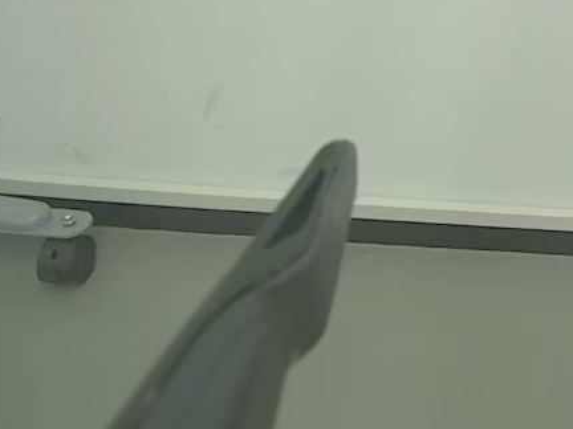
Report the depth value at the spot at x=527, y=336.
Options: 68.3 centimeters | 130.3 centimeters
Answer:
68.3 centimeters
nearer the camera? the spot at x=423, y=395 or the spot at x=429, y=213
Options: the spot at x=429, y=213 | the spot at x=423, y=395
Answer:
the spot at x=423, y=395
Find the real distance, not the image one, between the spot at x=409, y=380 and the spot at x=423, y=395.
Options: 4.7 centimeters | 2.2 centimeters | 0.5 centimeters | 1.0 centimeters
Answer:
2.2 centimeters
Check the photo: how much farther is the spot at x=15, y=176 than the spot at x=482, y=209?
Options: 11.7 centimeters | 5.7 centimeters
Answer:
11.7 centimeters
